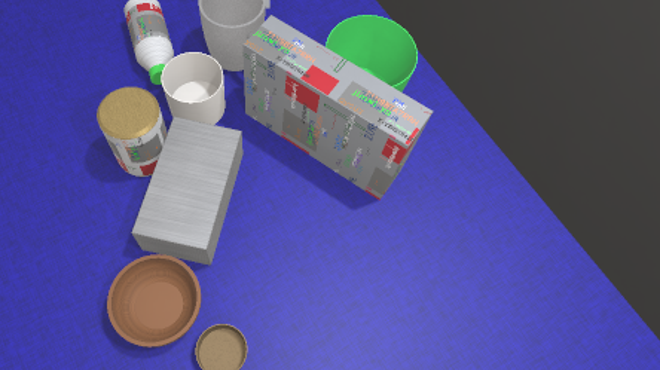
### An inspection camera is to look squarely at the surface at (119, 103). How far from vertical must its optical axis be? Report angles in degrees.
0 deg

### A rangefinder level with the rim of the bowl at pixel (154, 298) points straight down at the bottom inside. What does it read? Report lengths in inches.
1.4 in

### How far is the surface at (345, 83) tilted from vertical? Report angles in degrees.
90 deg

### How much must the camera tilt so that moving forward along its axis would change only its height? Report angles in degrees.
26 deg

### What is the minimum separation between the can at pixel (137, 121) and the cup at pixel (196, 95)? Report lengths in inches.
1.0 in

